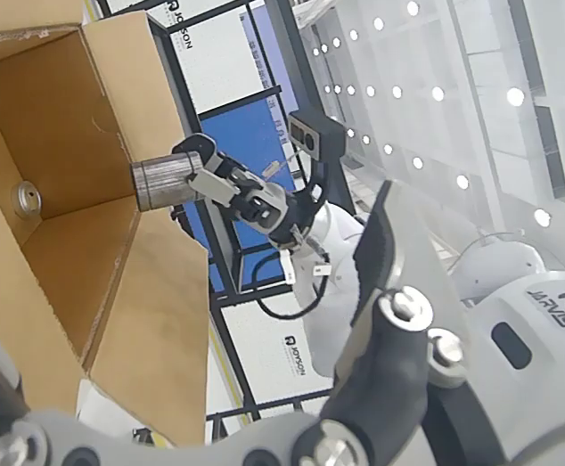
- Compare the depth of the cylinder @ x=156, y=180 and the tape roll @ x=26, y=200; which is closer to the camera?
- The cylinder
- Determine whether the spot at x=159, y=337 is positioned at a distance of less than 0.16 m from the camera. (Y/N)
- N
- When you look at this photo, can you tell me which of the two, the spot at x=421, y=126 or the spot at x=226, y=104, is positioned farther away from the camera that took it?
- The spot at x=421, y=126
- If I drew a straight line from the tape roll @ x=26, y=200 to the spot at x=270, y=369, how long would it be?
- About 3.47 m
